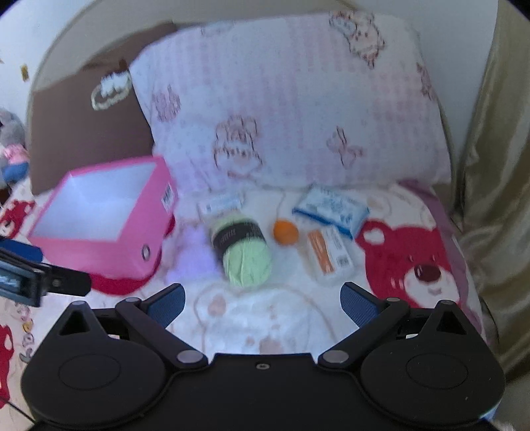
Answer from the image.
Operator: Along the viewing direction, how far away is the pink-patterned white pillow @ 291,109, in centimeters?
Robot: 42.8 centimeters
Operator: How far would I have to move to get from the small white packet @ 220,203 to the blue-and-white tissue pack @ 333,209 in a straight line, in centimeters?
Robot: 20.6 centimeters
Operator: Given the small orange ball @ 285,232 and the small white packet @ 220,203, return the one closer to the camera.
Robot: the small orange ball
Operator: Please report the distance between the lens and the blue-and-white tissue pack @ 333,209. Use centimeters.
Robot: 42.1 centimeters
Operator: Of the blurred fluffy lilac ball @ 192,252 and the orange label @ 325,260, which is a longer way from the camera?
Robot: the blurred fluffy lilac ball
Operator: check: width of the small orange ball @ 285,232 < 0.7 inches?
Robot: no
